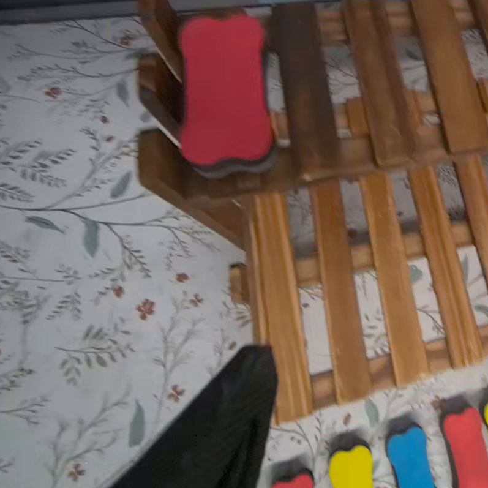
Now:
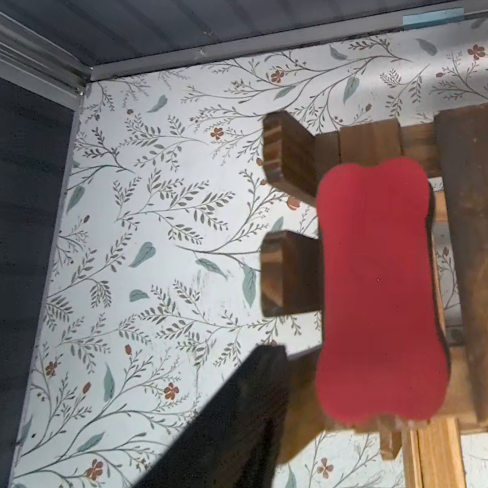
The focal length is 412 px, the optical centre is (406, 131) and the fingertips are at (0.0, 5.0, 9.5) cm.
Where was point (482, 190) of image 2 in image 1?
[303, 50]
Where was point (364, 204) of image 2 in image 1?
[216, 41]
